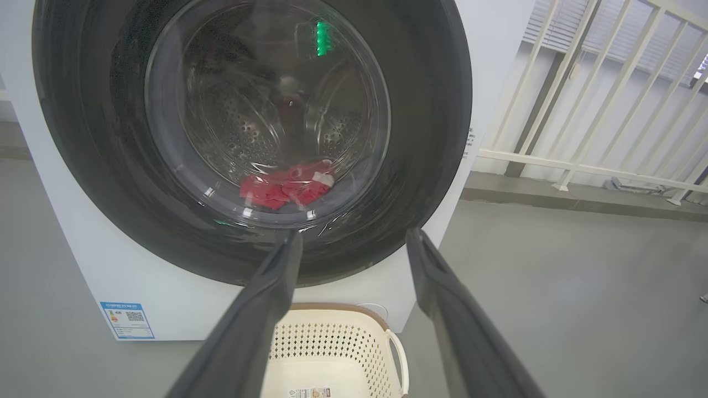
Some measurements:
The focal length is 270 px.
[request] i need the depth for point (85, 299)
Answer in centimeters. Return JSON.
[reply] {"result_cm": 60.0}
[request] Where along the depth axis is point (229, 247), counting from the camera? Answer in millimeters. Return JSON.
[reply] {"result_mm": 403}
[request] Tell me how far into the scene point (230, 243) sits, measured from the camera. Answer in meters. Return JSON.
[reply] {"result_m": 0.404}
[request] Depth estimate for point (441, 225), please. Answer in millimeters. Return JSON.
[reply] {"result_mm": 477}
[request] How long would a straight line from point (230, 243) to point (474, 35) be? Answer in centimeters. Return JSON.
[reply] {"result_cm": 43.5}
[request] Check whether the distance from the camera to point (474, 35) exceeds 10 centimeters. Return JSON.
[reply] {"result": true}
